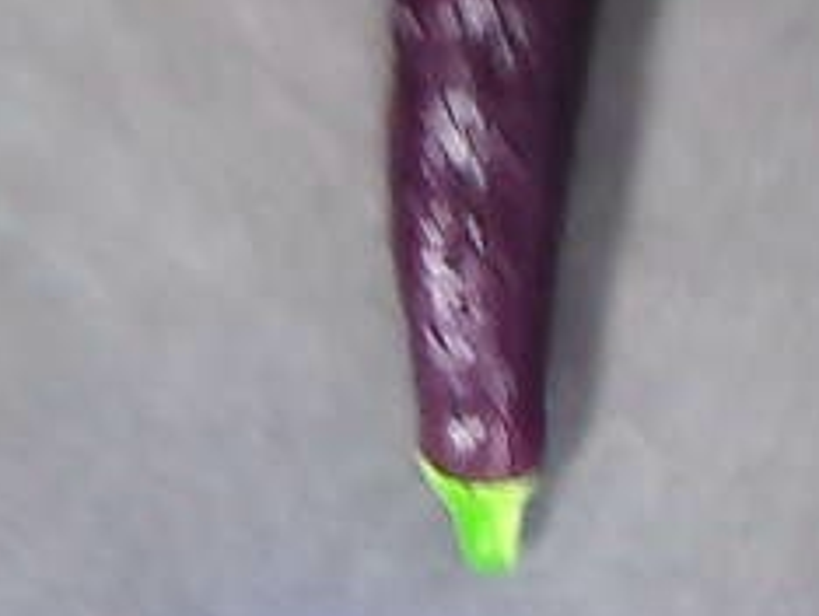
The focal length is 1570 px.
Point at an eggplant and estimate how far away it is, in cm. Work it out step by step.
Pixel: (495, 169)
Endpoints: (388, 168), (565, 190)
Apparent size = √((565 - 388)² + (190 - 168)²) = 178 px
Real size ≈ 3.7 cm
Distance from the camera = focal length · real size / apparent size = 1570 · 3.7 / 178 = 32.6 cm
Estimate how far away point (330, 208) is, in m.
0.367
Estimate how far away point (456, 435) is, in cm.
32.9
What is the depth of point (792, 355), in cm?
34.7
